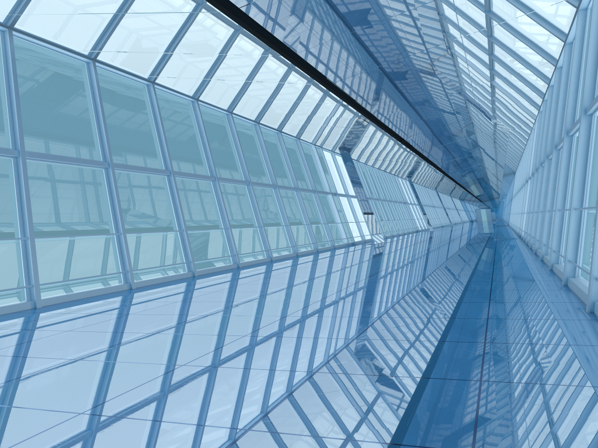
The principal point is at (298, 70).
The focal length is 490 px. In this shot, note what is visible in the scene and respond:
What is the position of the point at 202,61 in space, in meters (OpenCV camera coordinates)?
(-1.80, -0.16, 9.22)

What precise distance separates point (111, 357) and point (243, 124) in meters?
37.4

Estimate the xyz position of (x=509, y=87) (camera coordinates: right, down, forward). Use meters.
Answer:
(5.79, 0.49, 13.60)

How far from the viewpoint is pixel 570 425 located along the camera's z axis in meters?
2.20

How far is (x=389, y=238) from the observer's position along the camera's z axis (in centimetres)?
2742

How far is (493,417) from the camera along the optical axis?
2333 mm

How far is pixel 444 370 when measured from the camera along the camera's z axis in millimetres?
3086

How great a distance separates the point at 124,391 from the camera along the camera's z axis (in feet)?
9.86

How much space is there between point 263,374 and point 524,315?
278cm

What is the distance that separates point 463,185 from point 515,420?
44297mm

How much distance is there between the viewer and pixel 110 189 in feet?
30.9

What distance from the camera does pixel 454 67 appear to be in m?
10.7

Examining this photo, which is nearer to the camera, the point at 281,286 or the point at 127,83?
the point at 281,286

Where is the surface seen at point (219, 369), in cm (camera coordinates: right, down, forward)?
(-54, 205, 337)

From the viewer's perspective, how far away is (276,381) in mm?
3053

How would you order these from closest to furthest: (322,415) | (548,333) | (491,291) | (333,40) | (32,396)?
(322,415)
(32,396)
(548,333)
(491,291)
(333,40)

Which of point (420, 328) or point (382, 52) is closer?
point (420, 328)

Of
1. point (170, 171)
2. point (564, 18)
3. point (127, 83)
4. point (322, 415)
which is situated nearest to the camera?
point (322, 415)

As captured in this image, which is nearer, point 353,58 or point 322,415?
point 322,415

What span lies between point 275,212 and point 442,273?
28.0 metres

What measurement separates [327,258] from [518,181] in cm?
1005

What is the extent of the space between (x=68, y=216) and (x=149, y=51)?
42631 mm

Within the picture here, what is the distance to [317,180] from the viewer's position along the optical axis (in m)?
39.5
